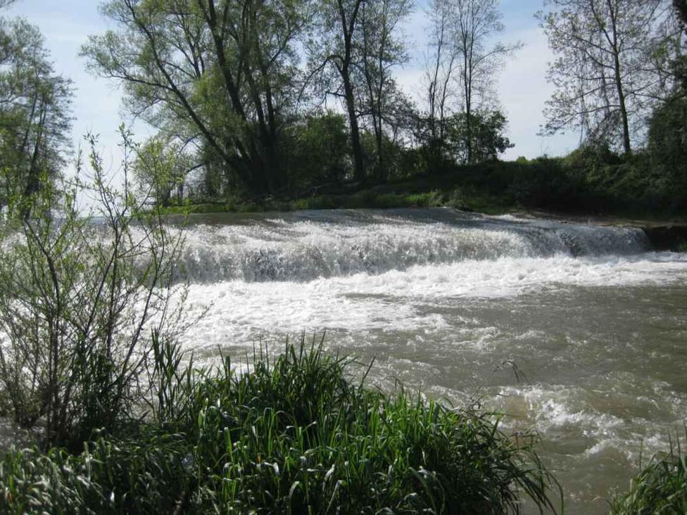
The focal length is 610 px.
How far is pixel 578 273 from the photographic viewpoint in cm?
1322

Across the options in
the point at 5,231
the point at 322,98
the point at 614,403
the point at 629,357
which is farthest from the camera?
the point at 322,98

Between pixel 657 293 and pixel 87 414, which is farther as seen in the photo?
pixel 657 293

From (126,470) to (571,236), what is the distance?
14908 millimetres

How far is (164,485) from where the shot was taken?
2.99m

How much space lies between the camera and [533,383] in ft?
19.9

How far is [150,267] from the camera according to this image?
13.7 ft

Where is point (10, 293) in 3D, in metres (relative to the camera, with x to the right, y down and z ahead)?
(-2.19, 0.23, 4.02)

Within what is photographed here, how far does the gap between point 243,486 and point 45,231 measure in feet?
7.00

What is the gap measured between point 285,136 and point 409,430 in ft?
82.6

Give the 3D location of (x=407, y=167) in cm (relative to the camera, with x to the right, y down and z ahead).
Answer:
(308, -433, 2907)

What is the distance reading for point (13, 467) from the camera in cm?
297

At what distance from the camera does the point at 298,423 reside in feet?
12.7

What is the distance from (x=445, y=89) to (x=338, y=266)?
64.9 ft

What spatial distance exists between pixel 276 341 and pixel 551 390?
11.4ft

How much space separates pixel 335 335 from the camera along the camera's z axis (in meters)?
8.14

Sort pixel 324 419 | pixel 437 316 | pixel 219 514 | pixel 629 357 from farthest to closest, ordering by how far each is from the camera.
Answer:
pixel 437 316
pixel 629 357
pixel 324 419
pixel 219 514

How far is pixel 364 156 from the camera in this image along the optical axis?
29.6 m

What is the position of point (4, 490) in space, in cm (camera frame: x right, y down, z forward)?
(-151, 104, 272)

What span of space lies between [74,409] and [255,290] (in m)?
7.64

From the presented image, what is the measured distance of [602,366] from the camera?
6.65m

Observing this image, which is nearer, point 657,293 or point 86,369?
point 86,369

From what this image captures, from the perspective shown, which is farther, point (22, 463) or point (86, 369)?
point (86, 369)
